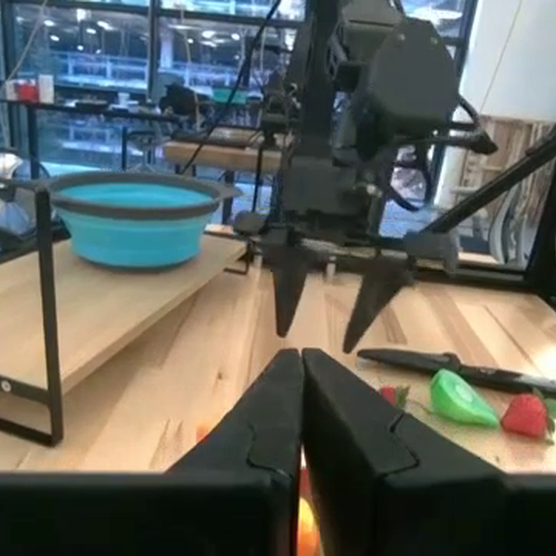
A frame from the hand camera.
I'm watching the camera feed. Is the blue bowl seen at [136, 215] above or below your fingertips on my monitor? Above.
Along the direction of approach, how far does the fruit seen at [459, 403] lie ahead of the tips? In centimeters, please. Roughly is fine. About 26 cm.
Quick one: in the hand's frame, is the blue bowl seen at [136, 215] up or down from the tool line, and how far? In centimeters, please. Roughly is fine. 5 cm down.
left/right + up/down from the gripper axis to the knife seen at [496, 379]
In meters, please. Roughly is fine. 0.21 m to the right, 0.19 m down.
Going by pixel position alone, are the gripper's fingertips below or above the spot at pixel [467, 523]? Above.
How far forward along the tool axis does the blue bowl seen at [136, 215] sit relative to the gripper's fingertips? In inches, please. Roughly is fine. About 15 in.
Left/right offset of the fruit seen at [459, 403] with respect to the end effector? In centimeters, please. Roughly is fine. 15 cm to the right.
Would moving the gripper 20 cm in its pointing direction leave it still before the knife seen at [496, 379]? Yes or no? Yes.
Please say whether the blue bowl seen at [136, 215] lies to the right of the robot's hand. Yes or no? No.
